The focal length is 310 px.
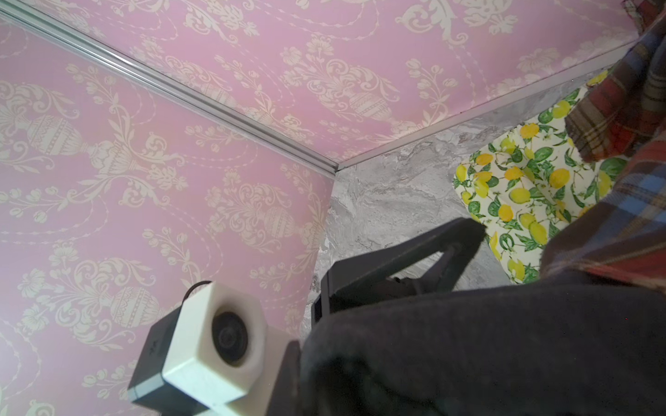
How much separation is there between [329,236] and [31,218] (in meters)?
0.662

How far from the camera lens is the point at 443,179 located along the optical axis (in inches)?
22.61

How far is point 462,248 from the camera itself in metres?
0.146

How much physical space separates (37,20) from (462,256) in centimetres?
92.4

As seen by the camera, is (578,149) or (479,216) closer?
(578,149)

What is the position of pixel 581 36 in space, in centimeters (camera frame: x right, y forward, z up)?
(31.8, 41.3, 20.9)

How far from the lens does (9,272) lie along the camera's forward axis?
1.876 feet

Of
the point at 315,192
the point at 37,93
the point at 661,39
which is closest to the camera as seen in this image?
the point at 661,39

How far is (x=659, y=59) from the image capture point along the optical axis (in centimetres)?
22.8

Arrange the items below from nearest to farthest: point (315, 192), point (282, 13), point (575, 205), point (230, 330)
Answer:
point (230, 330)
point (575, 205)
point (282, 13)
point (315, 192)

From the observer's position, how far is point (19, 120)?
0.587m

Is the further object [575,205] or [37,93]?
[37,93]

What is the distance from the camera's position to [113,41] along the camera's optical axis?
2.094 feet

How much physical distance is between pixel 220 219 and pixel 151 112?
12.01 inches

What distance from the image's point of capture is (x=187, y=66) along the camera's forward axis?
2.174 ft

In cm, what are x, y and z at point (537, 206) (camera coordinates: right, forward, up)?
(23.2, 38.0, 0.4)

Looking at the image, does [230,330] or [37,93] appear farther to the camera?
[37,93]

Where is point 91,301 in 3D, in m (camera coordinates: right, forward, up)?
(-0.520, 0.641, -0.186)

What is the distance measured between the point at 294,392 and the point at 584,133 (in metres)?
0.303

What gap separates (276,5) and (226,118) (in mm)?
408

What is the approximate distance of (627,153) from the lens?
0.278 m

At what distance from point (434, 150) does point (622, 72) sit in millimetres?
367

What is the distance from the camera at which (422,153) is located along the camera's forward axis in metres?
0.642
